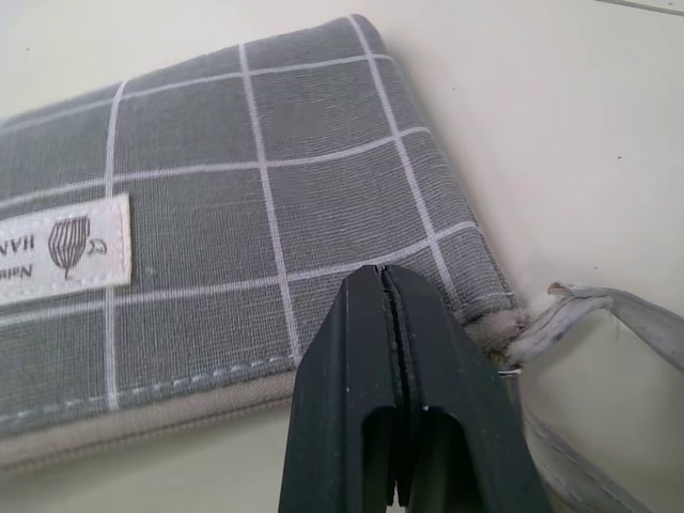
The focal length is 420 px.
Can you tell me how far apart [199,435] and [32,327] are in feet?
0.153

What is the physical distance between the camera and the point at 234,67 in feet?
0.445

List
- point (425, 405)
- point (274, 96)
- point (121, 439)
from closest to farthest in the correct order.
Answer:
point (425, 405)
point (121, 439)
point (274, 96)

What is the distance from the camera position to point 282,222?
10.7 cm

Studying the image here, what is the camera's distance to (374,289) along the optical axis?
3.28 inches

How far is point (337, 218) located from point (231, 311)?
35 mm

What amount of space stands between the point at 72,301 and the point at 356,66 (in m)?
0.103

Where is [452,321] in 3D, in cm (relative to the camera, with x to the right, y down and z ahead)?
(2.0, 1.1, 7.2)

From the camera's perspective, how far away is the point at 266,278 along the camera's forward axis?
0.100 m

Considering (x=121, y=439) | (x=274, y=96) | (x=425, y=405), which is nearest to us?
(x=425, y=405)

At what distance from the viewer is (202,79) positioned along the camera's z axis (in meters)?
0.134

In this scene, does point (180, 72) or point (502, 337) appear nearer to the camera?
point (502, 337)

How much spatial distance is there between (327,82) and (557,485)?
0.393 ft

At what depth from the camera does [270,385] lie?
9.0cm

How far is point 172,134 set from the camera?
124 mm

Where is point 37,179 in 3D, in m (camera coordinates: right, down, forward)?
(-0.087, -0.023, 0.121)

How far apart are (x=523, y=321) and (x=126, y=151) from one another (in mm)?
116

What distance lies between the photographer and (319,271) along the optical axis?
0.101 meters

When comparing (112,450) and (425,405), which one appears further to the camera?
(112,450)

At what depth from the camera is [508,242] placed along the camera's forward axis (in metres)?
0.110

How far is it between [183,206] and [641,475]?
0.390ft

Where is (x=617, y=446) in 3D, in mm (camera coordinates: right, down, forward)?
(58, 39, 87)

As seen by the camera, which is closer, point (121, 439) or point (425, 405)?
point (425, 405)
